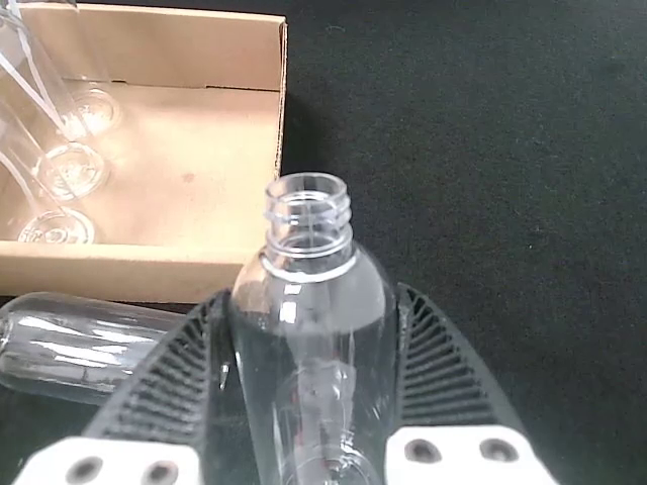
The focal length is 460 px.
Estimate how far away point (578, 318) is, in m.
0.23
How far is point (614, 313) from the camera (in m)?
0.23
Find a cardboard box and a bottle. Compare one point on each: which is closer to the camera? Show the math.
Cardboard box: pixel (198, 76), depth ≈ 28.7 cm
Bottle: pixel (315, 318), depth ≈ 10.6 cm
Compare the depths: 10.6 < 28.7
Closer to the camera: bottle
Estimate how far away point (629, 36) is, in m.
0.33
